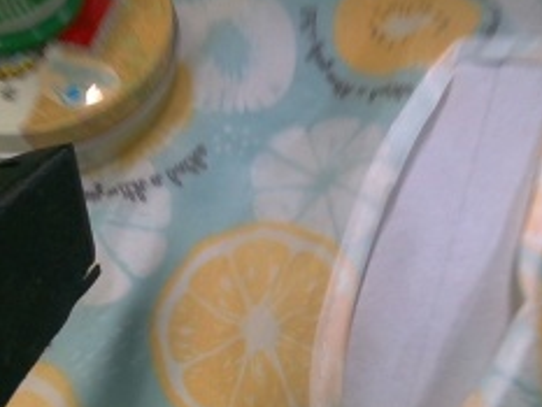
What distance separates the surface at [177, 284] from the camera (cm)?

Approximately 12.8 cm.

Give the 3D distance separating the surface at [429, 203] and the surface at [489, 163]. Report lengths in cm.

approx 2.5 cm

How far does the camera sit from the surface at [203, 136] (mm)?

It's roughly 144 mm from the lens.

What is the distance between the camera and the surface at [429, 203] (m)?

Roughly 0.142 m from the viewpoint.

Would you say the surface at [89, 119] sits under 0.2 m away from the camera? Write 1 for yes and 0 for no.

1

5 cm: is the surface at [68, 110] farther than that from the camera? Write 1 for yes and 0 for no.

1

